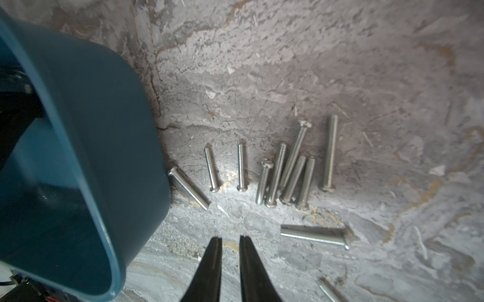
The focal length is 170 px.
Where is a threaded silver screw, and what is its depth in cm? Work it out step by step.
Pixel: (271, 203)
Edge pixels: (270, 207), (285, 143)
Size in the image = sqrt((285 - 270)**2 + (207 - 143)**2) = 66 px
Physical size ~ 4.3 cm
Depth = focal length * physical size / size in the image = 170 * 4.3 / 66 = 11.1 cm
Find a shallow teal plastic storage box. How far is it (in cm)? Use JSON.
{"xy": [84, 188], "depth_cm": 8.0}
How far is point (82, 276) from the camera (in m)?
0.13
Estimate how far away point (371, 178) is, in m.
0.10
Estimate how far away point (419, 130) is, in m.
0.09
